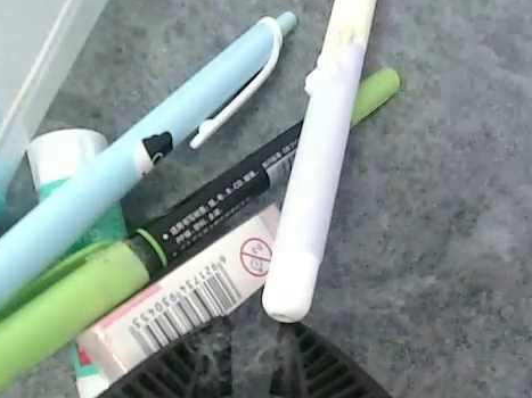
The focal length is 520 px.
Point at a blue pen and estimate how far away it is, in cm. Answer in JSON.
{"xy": [89, 206], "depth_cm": 12.5}
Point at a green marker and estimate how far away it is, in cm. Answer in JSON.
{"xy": [65, 309], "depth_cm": 12.0}
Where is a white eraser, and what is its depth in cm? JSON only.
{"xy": [186, 309], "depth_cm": 12.6}
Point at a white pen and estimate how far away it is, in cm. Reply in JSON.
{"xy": [321, 174], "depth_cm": 13.3}
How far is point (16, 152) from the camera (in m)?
0.144
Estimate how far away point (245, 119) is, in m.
0.155
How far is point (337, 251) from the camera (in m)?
0.153
